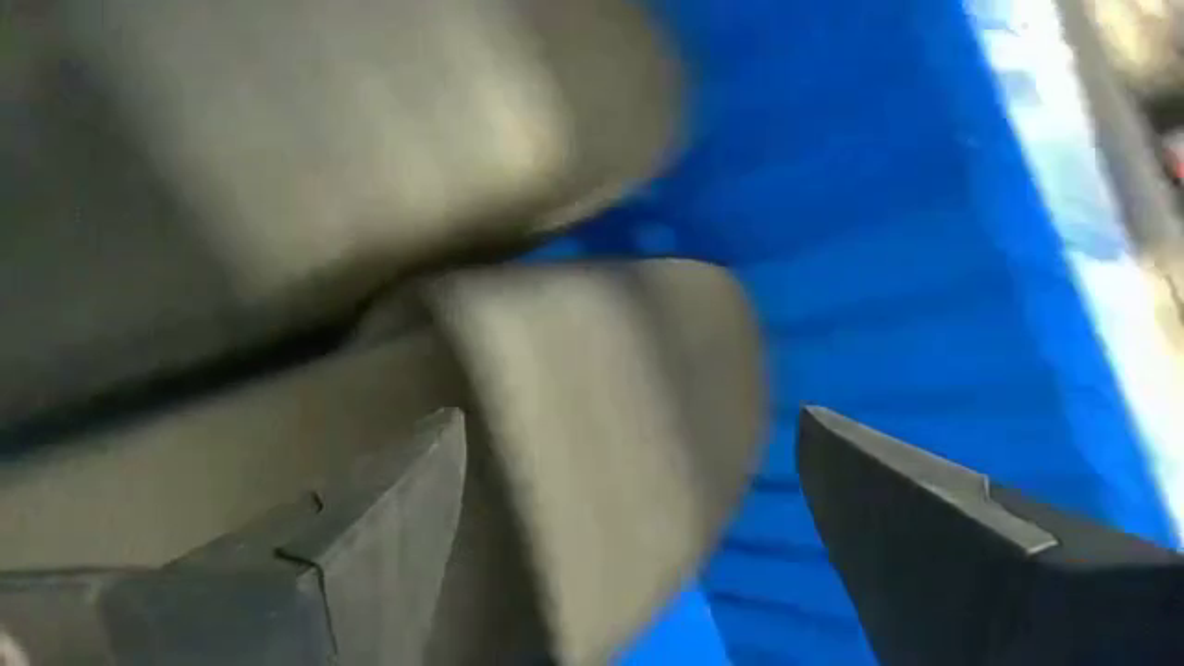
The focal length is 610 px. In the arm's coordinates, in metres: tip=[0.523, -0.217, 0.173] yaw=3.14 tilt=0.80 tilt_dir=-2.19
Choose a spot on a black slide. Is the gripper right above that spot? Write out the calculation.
Black slide: pixel (592, 407)
Where the gripper would land: (559, 446)
Error right in the picture ≈ 0.012 m
Error up in the picture ≈ 0.010 m
Picture right, in the arm's axes = (cos(yaw), sin(yaw)) = (cos(3.14), sin(3.14)) = (-1.000, 0.002)
Picture up, in the arm's axes = (-sin(yaw), cos(yaw)) = (-0.002, -1.000)
Move = error right * picture right + error up * picture up = 0.012 * (-1.000, 0.002) + 0.010 * (-0.002, -1.000) = (-0.012, -0.010) m
New position = tip + move = (0.523, -0.217) + (-0.012, -0.010) = (0.511, -0.227) m
Length of the move = sqrt((-0.012)^2 + (-0.010)^2) = 0.016 m
Lined up (within 0.02 m)? 0.016 < 0.02, so yes
